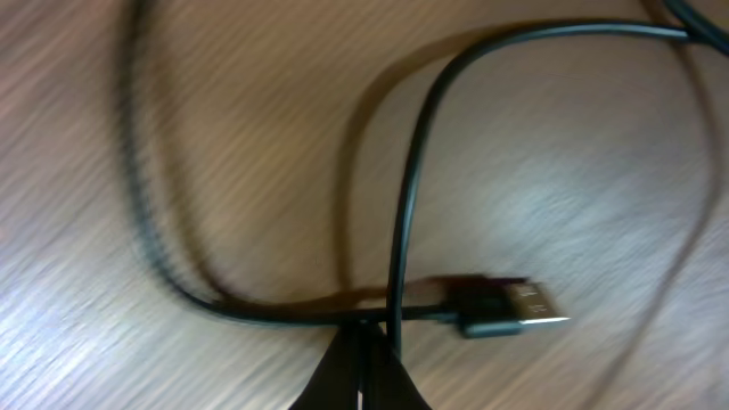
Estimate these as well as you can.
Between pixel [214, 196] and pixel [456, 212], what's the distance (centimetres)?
approximately 6.0 centimetres
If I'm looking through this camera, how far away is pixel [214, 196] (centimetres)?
approximately 8.5 centimetres
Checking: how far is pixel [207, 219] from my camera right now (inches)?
approximately 3.4 inches
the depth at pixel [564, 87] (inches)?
approximately 3.8 inches
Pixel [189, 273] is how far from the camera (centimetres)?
approximately 8.7 centimetres
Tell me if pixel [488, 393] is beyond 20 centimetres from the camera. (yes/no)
no
